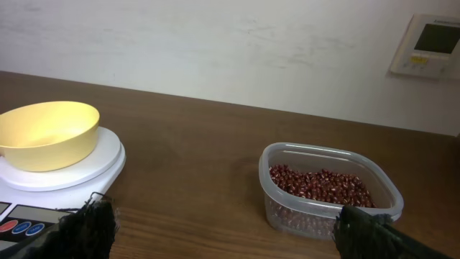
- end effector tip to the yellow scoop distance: 362 mm.
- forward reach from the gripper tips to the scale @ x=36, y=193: 142 mm.
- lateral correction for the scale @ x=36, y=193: Left.
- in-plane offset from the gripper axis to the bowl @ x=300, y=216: 80 mm to the right, 125 mm down.
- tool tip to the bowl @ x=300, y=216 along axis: 125 mm.
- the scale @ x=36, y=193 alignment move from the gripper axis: 226 mm to the left, 110 mm down.
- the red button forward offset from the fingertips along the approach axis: 106 mm.
